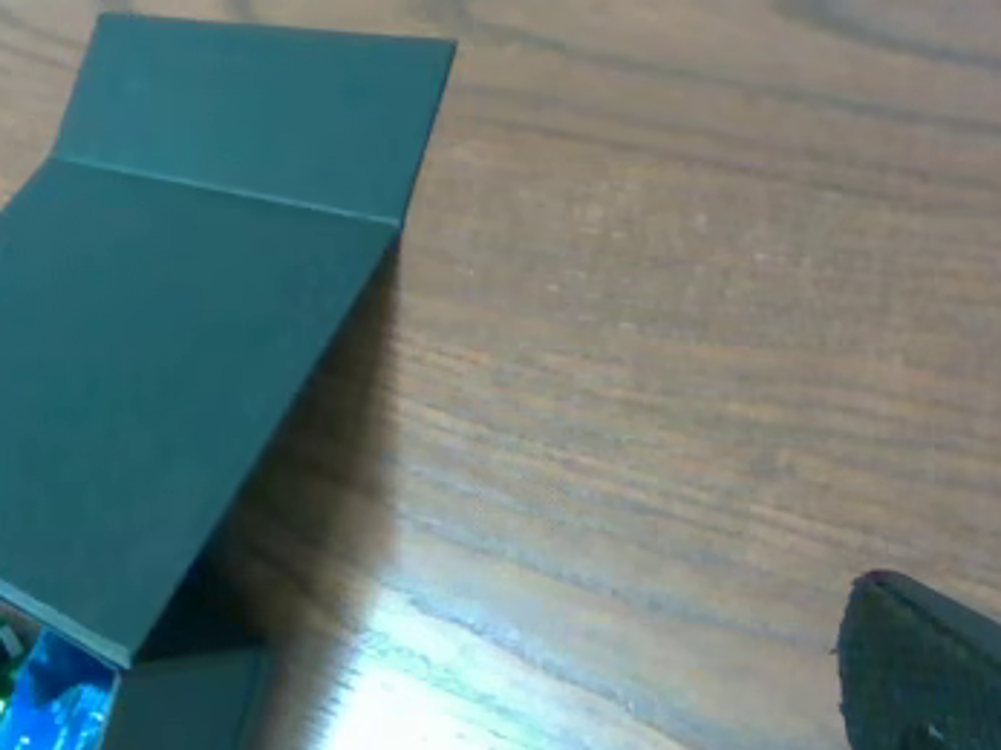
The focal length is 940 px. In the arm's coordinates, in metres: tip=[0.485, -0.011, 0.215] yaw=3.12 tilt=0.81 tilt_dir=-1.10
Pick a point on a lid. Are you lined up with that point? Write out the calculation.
Lid: pixel (44, 437)
Spot straight below the gripper: (697, 593)
Gap right in the image: about -0.219 m
Gap up in the image: about 0.051 m
Image right, in the arm's axes = (cos(yaw), sin(yaw)) = (cos(3.12), sin(3.12)) = (-1.000, 0.022)
Image up, in the arm's axes = (-sin(yaw), cos(yaw)) = (-0.022, -1.000)
Move = gap right * image right + gap up * image up = -0.219 * (-1.000, 0.022) + 0.051 * (-0.022, -1.000) = (0.218, -0.056) m
New position = tip + move = (0.485, -0.011) + (0.218, -0.056) = (0.703, -0.067) m
Length of the move = sqrt(0.218^2 + (-0.056)^2) = 0.225 m
Lined up (within 0.02 m)? 0.225 >= 0.02, so no
